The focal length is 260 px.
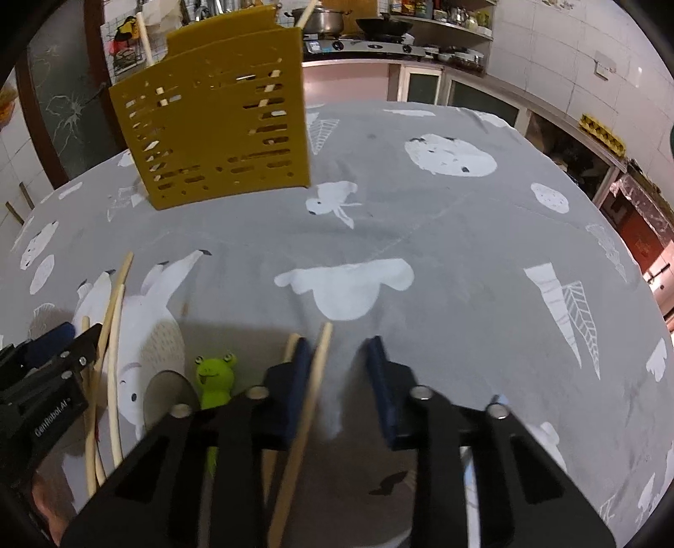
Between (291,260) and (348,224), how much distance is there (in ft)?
0.153

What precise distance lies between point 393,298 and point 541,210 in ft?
0.644

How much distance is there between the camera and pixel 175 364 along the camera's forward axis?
11.5 centimetres

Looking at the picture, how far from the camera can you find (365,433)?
0.325 ft

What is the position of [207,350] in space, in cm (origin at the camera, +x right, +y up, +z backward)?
(-6.9, -3.9, -12.1)

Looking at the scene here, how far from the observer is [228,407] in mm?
68

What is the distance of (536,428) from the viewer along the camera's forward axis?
9.0 centimetres

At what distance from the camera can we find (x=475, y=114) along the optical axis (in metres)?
0.341

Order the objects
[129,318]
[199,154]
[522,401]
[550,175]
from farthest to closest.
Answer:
[550,175]
[199,154]
[129,318]
[522,401]

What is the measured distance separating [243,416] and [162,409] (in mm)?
77

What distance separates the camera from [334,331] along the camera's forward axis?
0.425 ft

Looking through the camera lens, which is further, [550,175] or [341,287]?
[550,175]

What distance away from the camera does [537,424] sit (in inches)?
3.58

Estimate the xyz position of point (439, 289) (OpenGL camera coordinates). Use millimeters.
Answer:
(59, -8, -143)

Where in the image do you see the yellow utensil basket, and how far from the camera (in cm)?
[215, 121], 14.9 cm

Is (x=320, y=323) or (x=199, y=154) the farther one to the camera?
(x=199, y=154)

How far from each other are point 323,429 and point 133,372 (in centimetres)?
11.4

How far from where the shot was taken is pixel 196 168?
176 millimetres
